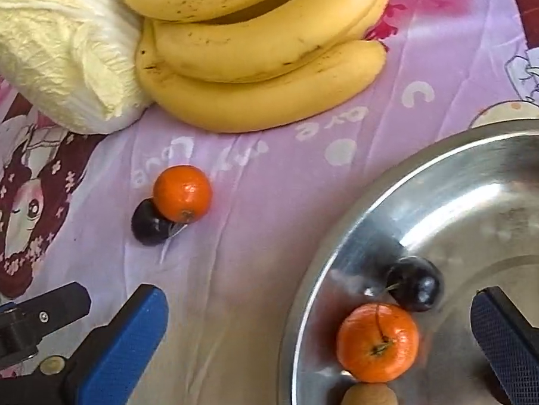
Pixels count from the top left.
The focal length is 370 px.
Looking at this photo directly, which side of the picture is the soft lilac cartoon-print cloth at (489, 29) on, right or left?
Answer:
Right.
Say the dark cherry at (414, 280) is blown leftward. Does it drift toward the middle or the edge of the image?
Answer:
The middle.
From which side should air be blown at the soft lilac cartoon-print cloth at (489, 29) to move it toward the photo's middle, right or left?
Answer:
Right.
